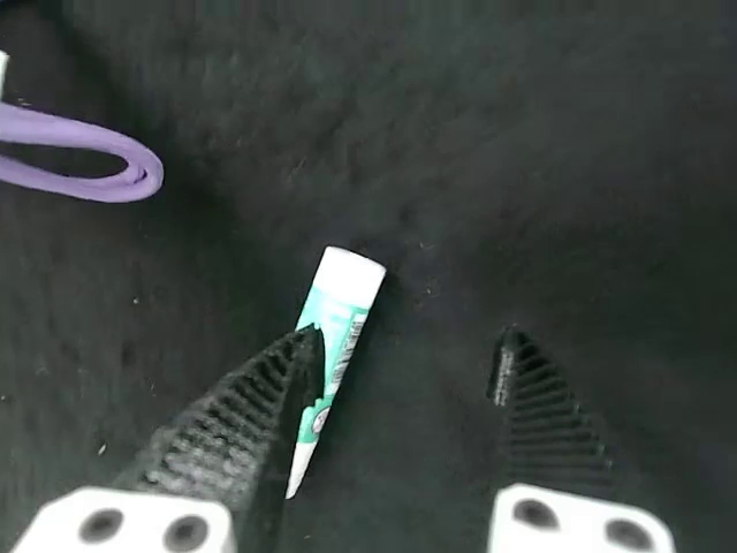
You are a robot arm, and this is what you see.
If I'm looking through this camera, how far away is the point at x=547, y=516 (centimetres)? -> Approximately 8 cm.
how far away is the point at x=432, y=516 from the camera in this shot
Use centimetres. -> Approximately 17 cm.
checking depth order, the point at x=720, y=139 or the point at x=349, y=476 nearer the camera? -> The point at x=720, y=139.
